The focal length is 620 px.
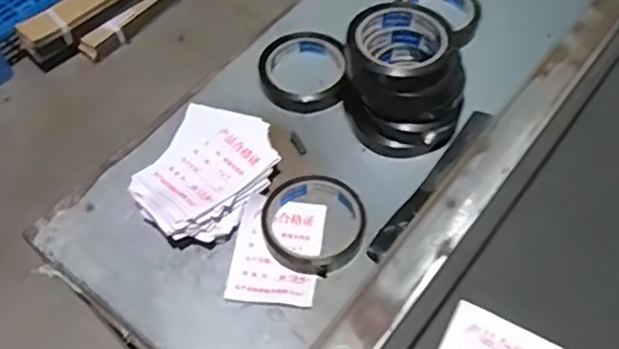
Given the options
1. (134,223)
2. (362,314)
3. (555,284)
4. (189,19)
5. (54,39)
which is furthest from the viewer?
(189,19)

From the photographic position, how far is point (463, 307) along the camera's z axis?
0.458 m

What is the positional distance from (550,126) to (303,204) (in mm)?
232

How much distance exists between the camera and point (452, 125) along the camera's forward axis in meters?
0.628

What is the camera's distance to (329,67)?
2.246ft

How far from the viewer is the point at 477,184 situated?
507 mm

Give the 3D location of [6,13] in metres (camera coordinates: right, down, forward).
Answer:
(-0.867, -0.461, 1.776)

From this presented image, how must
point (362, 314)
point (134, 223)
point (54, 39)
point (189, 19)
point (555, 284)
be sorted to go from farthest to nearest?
point (189, 19) → point (54, 39) → point (134, 223) → point (555, 284) → point (362, 314)

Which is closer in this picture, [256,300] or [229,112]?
[256,300]

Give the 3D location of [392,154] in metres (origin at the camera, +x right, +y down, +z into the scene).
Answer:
(0.083, -0.020, 0.622)

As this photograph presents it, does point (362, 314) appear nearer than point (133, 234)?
Yes

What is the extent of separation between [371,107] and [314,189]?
0.096 meters

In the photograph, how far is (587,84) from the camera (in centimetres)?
57.0

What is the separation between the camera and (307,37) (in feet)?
2.269

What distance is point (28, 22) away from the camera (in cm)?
174.4

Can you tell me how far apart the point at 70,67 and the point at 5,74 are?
187 mm

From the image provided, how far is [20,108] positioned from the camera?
71.15 inches

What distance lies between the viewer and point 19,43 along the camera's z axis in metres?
1.758

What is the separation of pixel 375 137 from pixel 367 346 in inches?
10.09

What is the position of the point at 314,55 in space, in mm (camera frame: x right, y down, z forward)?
(6, -131, 687)

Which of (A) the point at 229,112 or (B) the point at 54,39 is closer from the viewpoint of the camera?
(A) the point at 229,112

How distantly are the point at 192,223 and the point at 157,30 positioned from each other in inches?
59.11

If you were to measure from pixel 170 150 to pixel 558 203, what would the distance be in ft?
1.161
